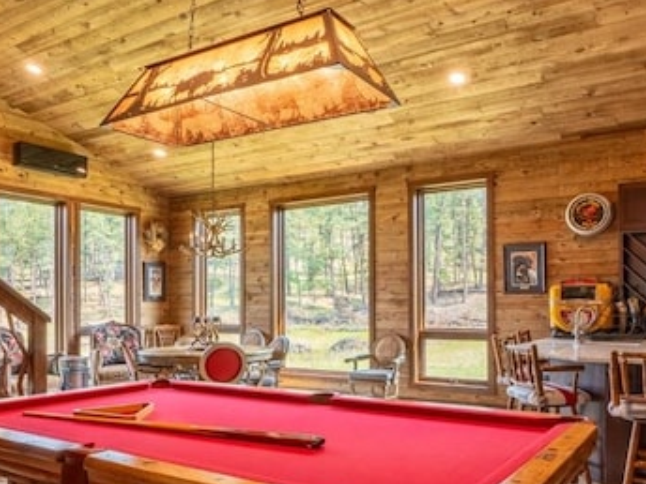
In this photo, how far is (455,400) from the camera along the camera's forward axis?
642 centimetres

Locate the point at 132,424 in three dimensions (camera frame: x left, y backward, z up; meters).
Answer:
(0.68, -2.07, -0.67)

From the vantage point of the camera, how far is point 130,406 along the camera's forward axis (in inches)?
93.3

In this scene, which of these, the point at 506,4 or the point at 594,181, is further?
the point at 594,181

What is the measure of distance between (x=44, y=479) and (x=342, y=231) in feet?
19.9

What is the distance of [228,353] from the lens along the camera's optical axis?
14.6ft

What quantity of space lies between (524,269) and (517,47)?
2.35 metres

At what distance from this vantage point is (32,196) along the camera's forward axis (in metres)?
7.27

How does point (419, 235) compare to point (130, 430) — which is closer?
point (130, 430)

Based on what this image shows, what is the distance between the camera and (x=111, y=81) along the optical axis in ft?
21.0

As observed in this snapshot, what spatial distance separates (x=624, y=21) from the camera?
14.5 feet

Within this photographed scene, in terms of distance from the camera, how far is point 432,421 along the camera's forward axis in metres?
2.11

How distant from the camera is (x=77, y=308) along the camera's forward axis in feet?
24.9

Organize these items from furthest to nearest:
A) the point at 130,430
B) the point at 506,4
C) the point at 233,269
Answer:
1. the point at 233,269
2. the point at 506,4
3. the point at 130,430

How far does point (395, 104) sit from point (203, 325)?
3860 millimetres

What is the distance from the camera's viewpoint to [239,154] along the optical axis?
7.50 m

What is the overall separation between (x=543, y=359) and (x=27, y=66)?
5853 mm

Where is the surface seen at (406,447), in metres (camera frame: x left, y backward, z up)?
(-0.26, -1.72, -0.64)

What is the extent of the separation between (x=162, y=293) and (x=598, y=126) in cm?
626

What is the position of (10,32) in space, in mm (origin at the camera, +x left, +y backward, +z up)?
(2984, -6010, 1976)

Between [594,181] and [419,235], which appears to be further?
[419,235]

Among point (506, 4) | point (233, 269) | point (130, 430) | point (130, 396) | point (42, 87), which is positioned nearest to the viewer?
point (130, 430)

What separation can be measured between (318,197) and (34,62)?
11.2 ft
